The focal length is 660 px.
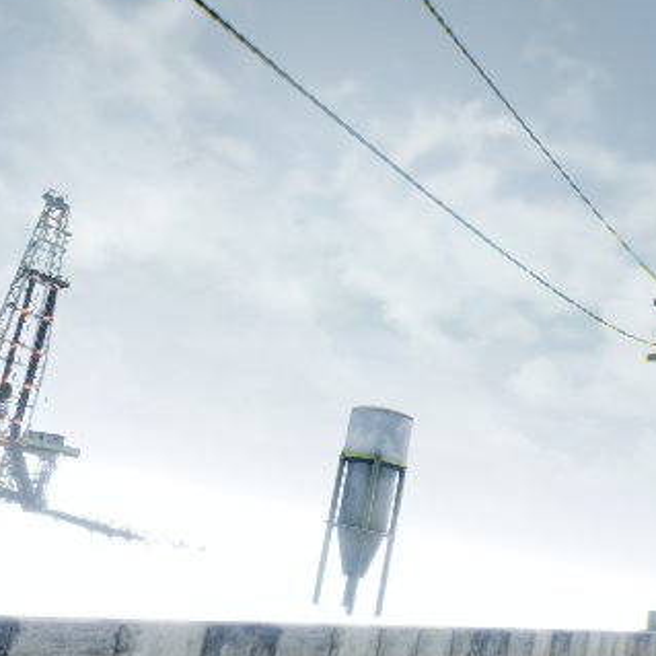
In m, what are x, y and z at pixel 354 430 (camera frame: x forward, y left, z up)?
(41.95, -1.57, -7.14)

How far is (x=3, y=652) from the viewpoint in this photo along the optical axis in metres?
5.52

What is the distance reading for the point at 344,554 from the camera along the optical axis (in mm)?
40197

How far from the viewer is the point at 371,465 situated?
41.0m

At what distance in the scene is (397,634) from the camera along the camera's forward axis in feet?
33.9

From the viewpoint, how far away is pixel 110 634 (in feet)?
20.9

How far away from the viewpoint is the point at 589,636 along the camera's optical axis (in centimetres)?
1705

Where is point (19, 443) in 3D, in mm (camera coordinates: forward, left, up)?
(72214, 35579, -13992)

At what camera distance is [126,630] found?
651 centimetres

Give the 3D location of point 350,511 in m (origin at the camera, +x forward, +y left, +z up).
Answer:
(40.45, -1.29, -11.99)

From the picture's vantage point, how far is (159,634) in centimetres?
682

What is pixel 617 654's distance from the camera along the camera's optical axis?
18.9m
